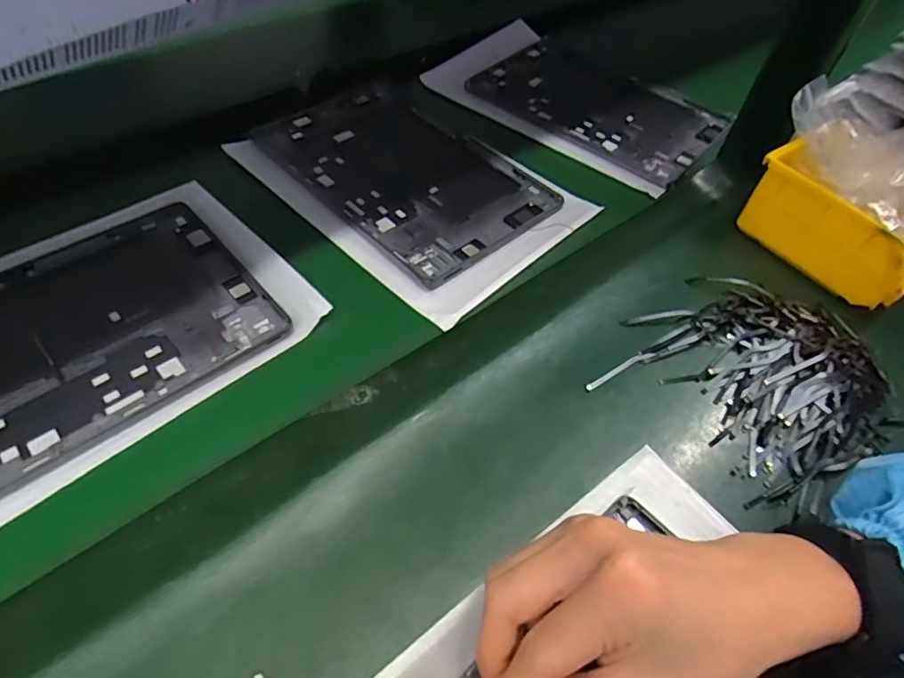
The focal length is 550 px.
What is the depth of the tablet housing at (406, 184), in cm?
50.7
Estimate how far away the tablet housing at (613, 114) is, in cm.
60.6
